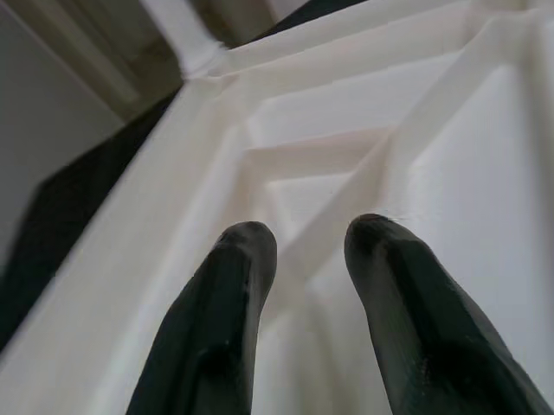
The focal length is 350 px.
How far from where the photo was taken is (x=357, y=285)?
0.09m

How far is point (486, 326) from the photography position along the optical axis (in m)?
0.06

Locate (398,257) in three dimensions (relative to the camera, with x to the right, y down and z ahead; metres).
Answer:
(0.024, 0.010, 0.072)

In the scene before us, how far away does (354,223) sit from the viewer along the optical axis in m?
0.10

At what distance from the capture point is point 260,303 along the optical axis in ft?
0.26

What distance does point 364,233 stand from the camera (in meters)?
0.09

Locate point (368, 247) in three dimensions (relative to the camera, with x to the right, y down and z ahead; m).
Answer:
(0.021, 0.010, 0.085)

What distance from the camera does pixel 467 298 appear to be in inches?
2.52

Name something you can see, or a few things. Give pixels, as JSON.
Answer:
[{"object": "ribbed underside", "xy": [486, 174]}]

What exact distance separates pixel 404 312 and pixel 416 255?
1.2cm

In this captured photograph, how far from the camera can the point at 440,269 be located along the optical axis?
6.8 cm

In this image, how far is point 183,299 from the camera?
6.8 centimetres
